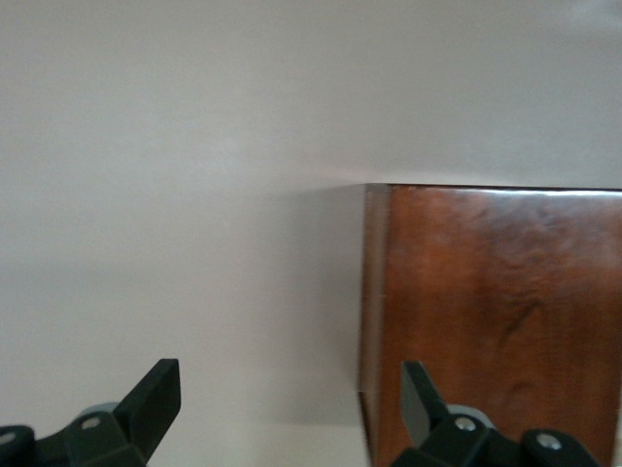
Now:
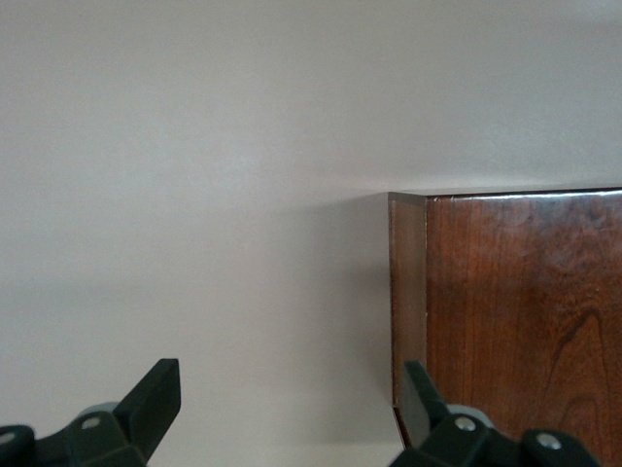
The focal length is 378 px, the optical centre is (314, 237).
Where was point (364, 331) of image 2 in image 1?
[335, 316]
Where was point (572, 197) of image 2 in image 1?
[525, 194]
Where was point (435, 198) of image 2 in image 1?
[396, 186]
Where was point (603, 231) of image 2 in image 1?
[551, 227]
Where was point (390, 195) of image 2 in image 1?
[366, 186]
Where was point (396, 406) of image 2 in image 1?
[361, 391]
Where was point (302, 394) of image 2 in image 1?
[272, 374]
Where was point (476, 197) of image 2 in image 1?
[435, 187]
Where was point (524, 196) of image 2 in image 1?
[480, 190]
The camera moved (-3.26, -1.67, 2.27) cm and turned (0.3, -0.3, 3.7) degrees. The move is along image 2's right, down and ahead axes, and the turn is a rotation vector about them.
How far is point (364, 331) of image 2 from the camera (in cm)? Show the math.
Match in image 1: (335, 316)
Lens distortion: small
With the camera's turn undone = (335, 316) rotated by (-0.3, 0.3, -3.7) degrees = (342, 317)
Shift in x = 342 - 364 = -22 px
Pixels from centre = 342 - 314 = 28 px
Depth = (focal length · move right - pixels from centre · move ahead) / shift = (378 · (-3.26) - 28 · 2.27) / (-22) = (-1232.28 - 63.56) / (-22) = -1295.84 / (-22) = 58.9 cm
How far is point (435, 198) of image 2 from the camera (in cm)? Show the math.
Match in image 1: (396, 186)
Lens distortion: small
With the camera's turn undone = (396, 186) rotated by (-0.3, 0.3, -3.7) degrees = (395, 183)
Shift in x = 395 - 435 = -40 px
Pixels from centre = 395 - 314 = 81 px
Depth = (focal length · move right - pixels from centre · move ahead) / shift = (378 · (-3.26) - 81 · 2.27) / (-40) = (-1232.28 - 183.87) / (-40) = -1416.15 / (-40) = 35.4 cm
